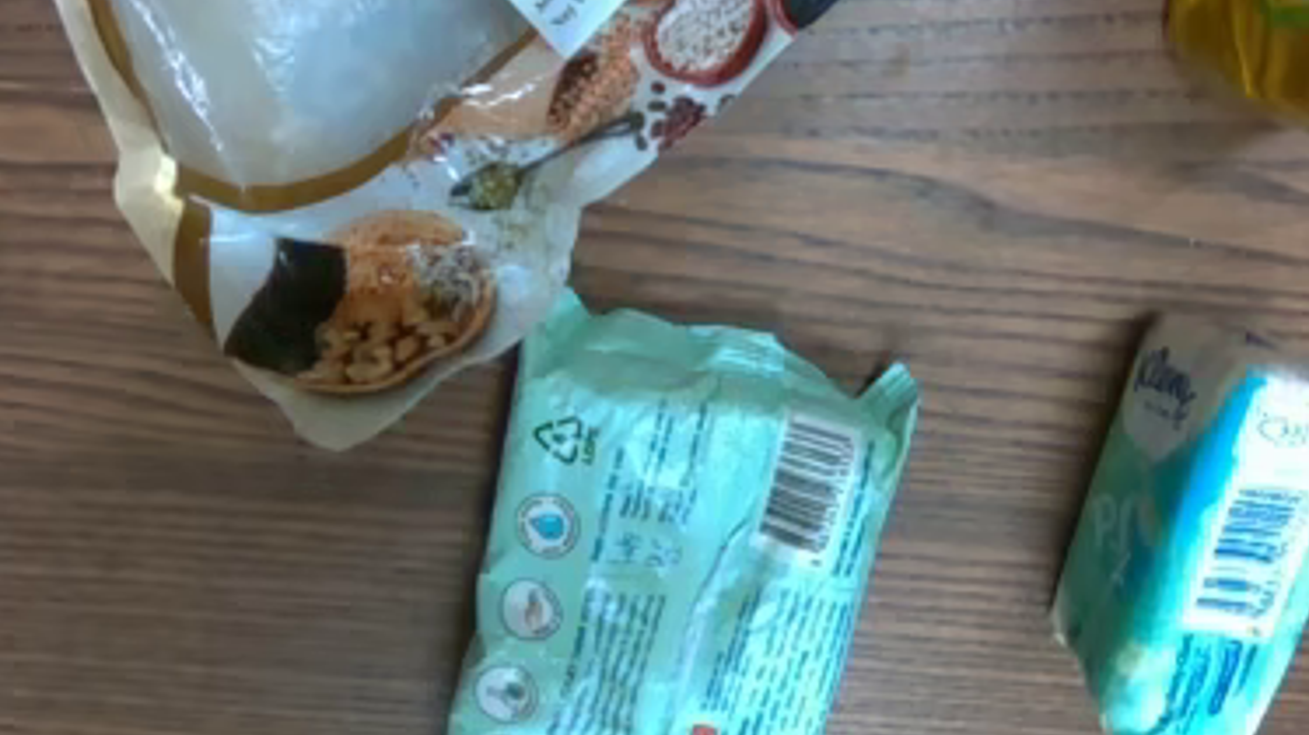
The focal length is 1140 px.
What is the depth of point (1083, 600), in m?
0.231
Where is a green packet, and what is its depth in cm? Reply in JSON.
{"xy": [698, 470], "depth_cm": 21.7}
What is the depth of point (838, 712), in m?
0.260
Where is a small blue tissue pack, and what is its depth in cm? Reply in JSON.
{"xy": [1251, 432], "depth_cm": 18.7}
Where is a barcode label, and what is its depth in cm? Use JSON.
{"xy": [813, 481], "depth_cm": 21.9}
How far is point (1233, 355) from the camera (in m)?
0.193
